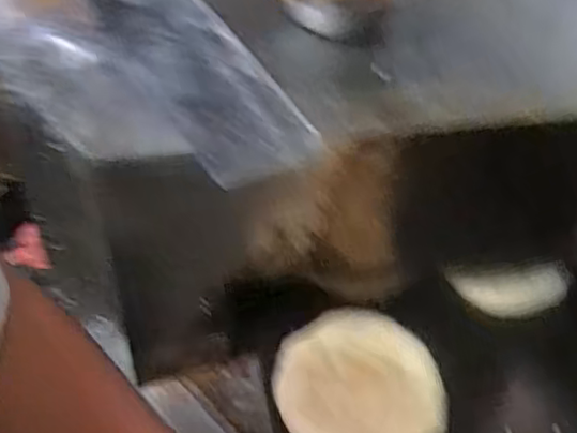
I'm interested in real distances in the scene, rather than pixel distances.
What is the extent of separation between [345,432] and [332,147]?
0.255 metres

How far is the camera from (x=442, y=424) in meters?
0.606

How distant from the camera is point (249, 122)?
480 mm

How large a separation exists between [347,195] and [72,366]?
217 millimetres

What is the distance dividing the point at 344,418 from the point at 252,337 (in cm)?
14.2

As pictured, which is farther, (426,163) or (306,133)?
(426,163)

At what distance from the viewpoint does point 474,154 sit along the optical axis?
2.092 feet

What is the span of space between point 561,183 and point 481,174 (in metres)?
0.072

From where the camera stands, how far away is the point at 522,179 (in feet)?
2.130

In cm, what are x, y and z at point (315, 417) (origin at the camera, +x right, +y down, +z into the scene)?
(2.3, 17.0, 60.4)

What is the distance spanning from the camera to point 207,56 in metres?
0.524

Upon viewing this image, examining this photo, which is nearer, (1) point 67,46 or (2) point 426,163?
(1) point 67,46

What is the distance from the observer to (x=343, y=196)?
506mm

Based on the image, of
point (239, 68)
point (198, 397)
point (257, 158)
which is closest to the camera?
point (257, 158)

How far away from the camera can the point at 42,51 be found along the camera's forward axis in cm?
52.4

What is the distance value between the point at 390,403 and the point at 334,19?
12.32 inches

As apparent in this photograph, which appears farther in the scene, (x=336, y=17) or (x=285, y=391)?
(x=285, y=391)

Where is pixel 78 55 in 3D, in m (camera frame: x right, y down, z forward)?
(-0.152, -0.116, 0.530)

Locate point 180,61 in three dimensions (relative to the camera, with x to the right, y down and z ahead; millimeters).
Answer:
(-77, -110, 526)

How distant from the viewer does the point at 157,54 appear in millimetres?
531

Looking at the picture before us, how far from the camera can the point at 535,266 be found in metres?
0.683

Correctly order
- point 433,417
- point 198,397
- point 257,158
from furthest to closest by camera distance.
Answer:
1. point 198,397
2. point 433,417
3. point 257,158

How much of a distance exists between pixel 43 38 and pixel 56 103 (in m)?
0.067
